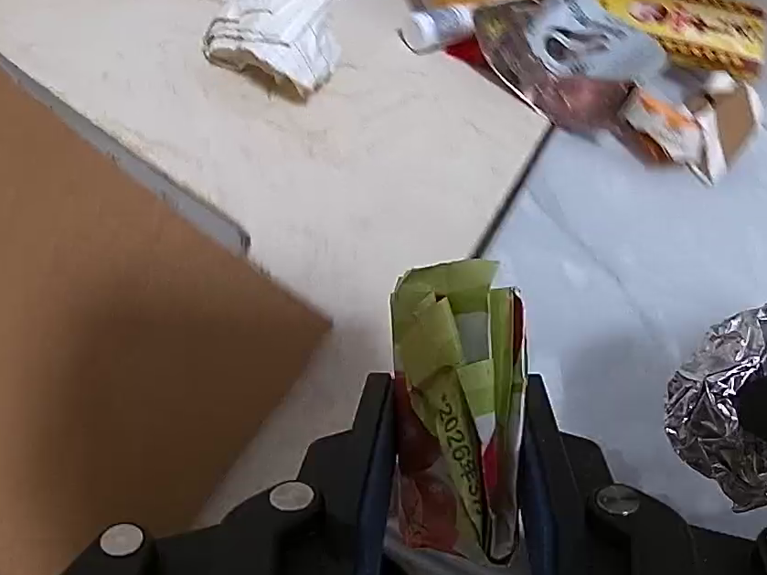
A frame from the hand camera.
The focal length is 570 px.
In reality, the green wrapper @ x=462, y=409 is 0.02m wide.
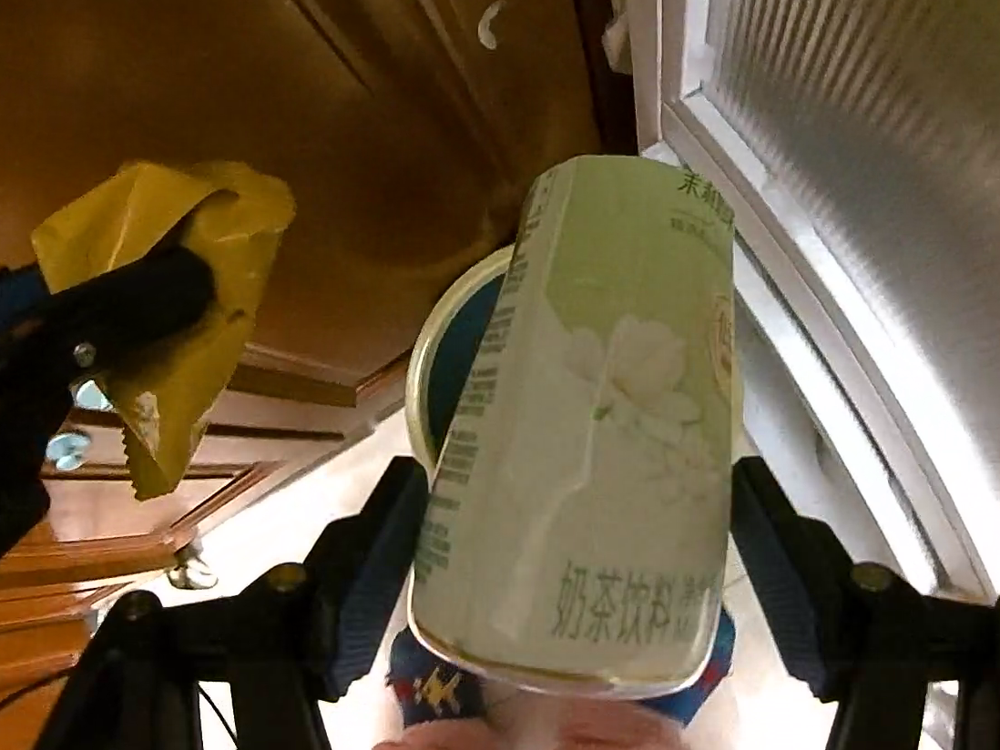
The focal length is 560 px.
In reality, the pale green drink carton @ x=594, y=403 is 0.05m wide.
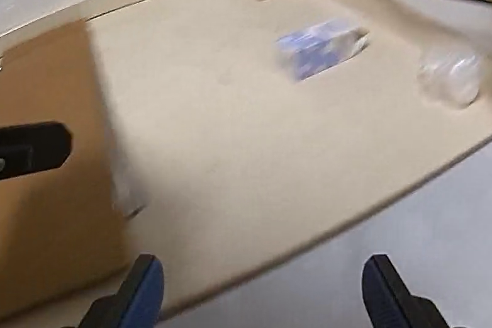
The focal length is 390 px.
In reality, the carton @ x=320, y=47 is 0.05m wide.
